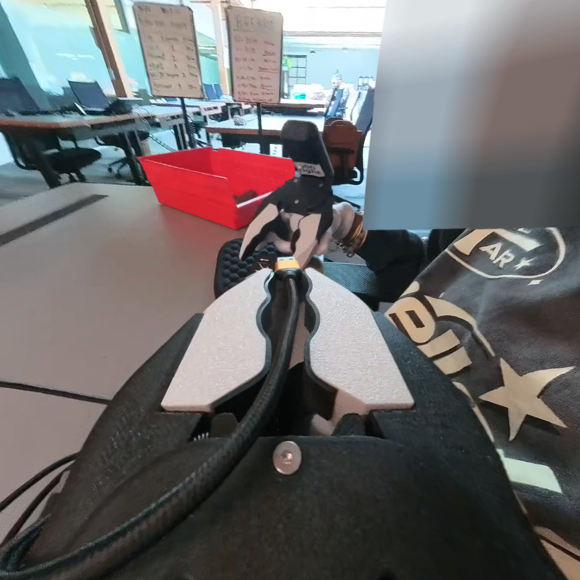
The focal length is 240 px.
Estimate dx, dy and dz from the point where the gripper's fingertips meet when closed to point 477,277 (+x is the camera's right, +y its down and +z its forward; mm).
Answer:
(172, -2, 79)

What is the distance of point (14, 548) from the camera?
12.0 centimetres

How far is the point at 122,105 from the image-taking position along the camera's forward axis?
216.9 centimetres

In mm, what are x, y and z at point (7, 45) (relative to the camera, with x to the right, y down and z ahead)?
(-4059, -3504, 3491)

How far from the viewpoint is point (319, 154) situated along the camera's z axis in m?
0.294

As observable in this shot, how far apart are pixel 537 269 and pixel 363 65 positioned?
639.5 centimetres

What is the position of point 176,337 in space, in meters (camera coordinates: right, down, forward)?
(-0.039, 0.016, 0.083)

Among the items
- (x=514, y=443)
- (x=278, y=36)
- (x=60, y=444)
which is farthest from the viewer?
(x=278, y=36)

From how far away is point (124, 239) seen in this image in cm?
45.7

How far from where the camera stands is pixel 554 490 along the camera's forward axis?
116 millimetres

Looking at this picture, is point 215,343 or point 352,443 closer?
point 352,443

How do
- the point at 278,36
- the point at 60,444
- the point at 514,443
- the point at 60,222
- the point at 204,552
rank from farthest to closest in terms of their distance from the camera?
the point at 278,36, the point at 60,222, the point at 60,444, the point at 514,443, the point at 204,552

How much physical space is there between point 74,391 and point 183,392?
241mm

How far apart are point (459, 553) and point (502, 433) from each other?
0.158 meters

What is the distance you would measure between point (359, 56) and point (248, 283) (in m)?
6.545

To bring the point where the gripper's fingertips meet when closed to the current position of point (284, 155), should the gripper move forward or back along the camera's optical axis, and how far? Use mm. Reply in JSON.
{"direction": "forward", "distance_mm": 2411}

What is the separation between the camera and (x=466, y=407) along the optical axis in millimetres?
62

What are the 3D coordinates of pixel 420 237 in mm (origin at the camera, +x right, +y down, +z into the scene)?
(221, -88, 412)

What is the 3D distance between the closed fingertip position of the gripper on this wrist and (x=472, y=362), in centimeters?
16.0

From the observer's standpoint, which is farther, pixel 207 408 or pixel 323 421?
pixel 323 421

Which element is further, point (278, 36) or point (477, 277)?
point (278, 36)

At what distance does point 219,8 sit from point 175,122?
160.76 inches

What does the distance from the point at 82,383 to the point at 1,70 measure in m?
6.346

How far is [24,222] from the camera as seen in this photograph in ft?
1.652

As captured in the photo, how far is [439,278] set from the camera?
10.47 inches

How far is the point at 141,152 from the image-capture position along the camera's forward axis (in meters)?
2.930

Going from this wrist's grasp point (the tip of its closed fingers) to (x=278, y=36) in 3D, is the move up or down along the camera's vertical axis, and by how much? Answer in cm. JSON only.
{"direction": "up", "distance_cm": 115.4}
